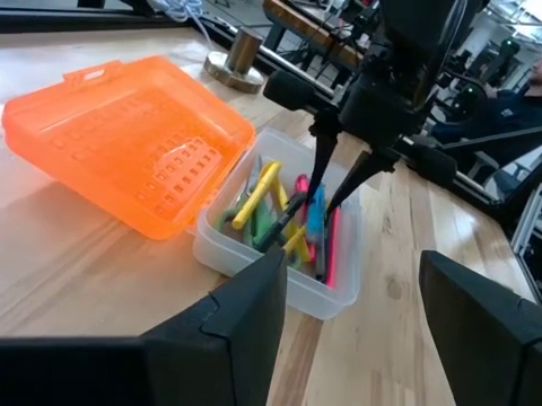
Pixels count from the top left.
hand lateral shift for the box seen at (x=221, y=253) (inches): left 3
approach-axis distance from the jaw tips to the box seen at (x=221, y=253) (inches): 5
